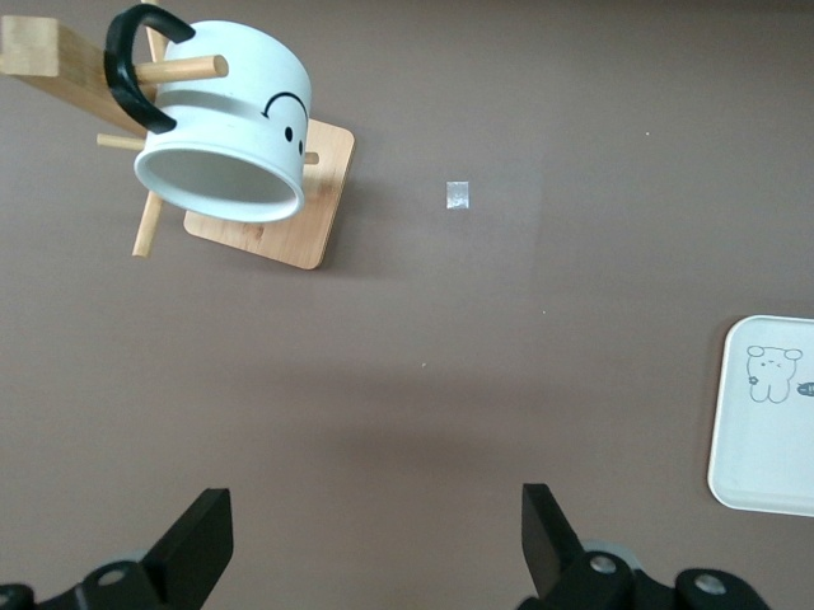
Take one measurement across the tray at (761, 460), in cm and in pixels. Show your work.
Physical span ≈ 22.3 cm
Opposite edges: (761, 315), (761, 511)
Span in pixels = 511 - 315 = 196 px
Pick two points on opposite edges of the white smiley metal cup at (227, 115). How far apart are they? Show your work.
Physical span ≈ 9.8 cm
Opposite edges: (122, 107), (306, 121)
Span in pixels = √((306 - 122)² + (121 - 107)²) = 185 px
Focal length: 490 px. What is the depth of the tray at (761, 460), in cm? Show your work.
Depth = focal length · physical span / span in pixels = 490 · 22.3 / 196 = 55.8 cm
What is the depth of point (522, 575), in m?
0.575
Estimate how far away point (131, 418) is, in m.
0.582
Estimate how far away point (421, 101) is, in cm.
54.2
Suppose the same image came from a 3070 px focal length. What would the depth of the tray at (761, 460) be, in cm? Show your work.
Depth = focal length · physical span / span in pixels = 3070 · 22.3 / 196 = 349.3 cm
